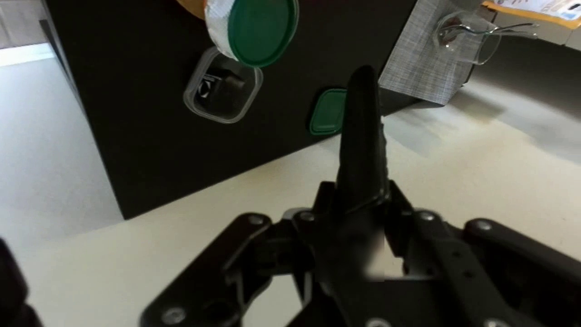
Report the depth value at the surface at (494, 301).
Approximately 7.7 cm.

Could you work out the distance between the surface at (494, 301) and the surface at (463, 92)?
They're about 91.7 cm apart.

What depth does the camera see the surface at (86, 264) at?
41.7 cm.

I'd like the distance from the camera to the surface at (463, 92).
About 87.2 cm from the camera.

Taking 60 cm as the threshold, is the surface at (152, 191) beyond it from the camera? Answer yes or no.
No

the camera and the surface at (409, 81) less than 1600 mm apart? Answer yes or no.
Yes

